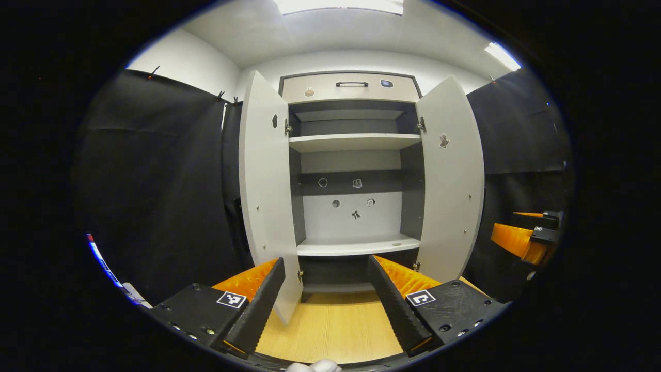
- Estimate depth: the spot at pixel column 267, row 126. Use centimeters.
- around 32.6 centimeters
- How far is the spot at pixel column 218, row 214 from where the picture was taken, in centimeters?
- around 85.9 centimeters
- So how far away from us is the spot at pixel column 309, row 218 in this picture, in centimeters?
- around 70.2 centimeters
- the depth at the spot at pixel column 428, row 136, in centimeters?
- around 38.7 centimeters
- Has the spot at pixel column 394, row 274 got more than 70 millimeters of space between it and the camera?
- yes
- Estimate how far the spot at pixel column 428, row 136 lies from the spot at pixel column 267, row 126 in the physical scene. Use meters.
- around 0.427 meters
